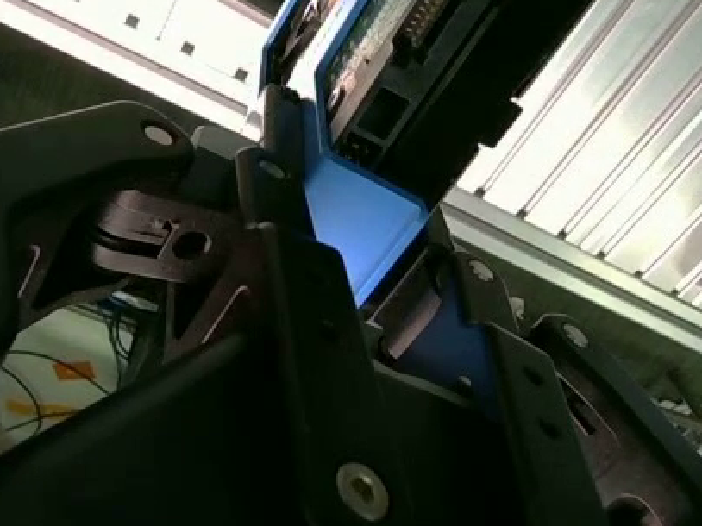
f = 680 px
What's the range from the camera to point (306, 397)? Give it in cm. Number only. 7.6
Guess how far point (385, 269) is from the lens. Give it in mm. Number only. 145
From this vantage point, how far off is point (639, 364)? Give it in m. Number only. 1.803
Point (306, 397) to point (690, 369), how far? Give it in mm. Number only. 1963
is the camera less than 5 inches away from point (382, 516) yes
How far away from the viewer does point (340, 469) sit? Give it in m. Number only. 0.071
